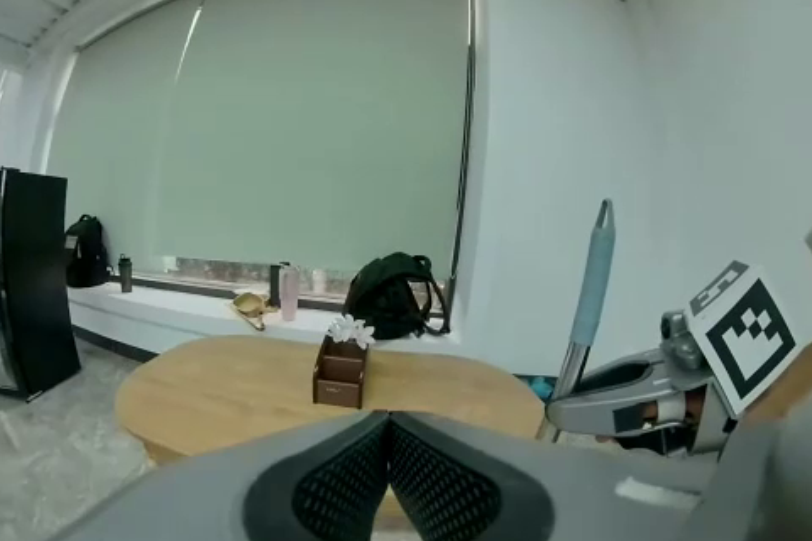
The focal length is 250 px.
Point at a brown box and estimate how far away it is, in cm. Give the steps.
Location: (339, 364)
Opposite edges: (336, 404), (342, 343)
Size in the image = √((342 − 336)² + (404 − 343)²) = 61 px
Physical size ≈ 13.0 cm
Depth = focal length × physical size / size in the image = 250 × 13.0 / 61 = 53.3 cm
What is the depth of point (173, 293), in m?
1.310
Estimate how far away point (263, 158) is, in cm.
112.7
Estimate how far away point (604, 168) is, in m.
0.901
